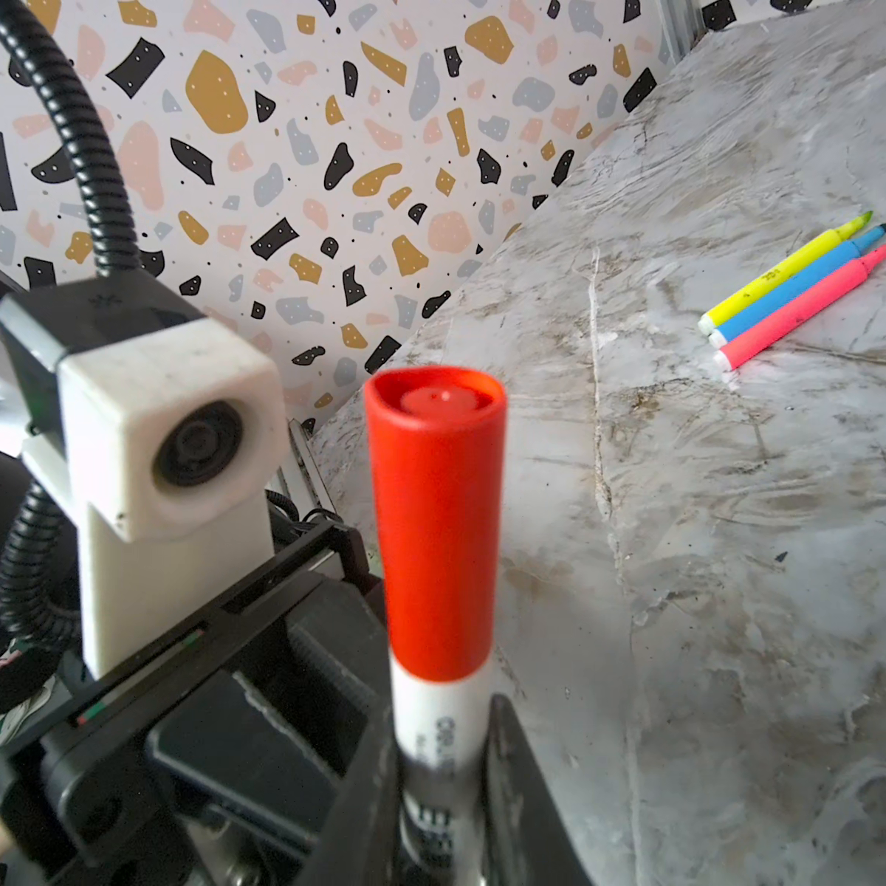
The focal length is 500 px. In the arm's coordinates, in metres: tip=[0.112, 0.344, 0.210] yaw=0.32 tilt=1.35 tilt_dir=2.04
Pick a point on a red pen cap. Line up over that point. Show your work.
Red pen cap: pixel (450, 588)
Spot straight below the gripper: (698, 881)
Error right in the picture ≈ 0.027 m, ignoring height (the point only appears left of the landing spot because of the viewpoint)
Error up in the picture ≈ -0.002 m
Picture right, in the arm's axes = (cos(yaw), sin(yaw)) = (cos(0.32), sin(0.32)) = (0.949, 0.315)
Picture up, in the arm's axes = (-sin(yaw), cos(yaw)) = (-0.315, 0.949)
Move = error right × picture right + error up × picture up = 0.027 × (0.949, 0.315) + (-0.002) × (-0.315, 0.949) = (0.026, 0.007) m
Target = tip + move = (0.112, 0.344) + (0.026, 0.007) = (0.138, 0.351) m
Distance to move = √(0.026² + 0.007²) = 0.027 m
Lined up to begin with (within 0.02 m)? 0.027 ≥ 0.02, so no
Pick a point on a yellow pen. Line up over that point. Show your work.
Yellow pen: pixel (830, 238)
Spot straight below the gripper: (698, 881)
Error right in the picture ≈ 0.203 m
Error up in the picture ≈ 0.292 m
Picture right, in the arm's axes = (cos(yaw), sin(yaw)) = (cos(0.32), sin(0.32)) = (0.949, 0.315)
Picture up, in the arm's axes = (-sin(yaw), cos(yaw)) = (-0.315, 0.949)
Move = error right × picture right + error up × picture up = 0.203 × (0.949, 0.315) + 0.292 × (-0.315, 0.949) = (0.101, 0.341) m
Target = tip + move = (0.112, 0.344) + (0.101, 0.341) = (0.213, 0.685) m
Distance to move = √(0.101² + 0.341²) = 0.356 m
Lined up to begin with (within 0.02 m)? 0.356 ≥ 0.02, so no
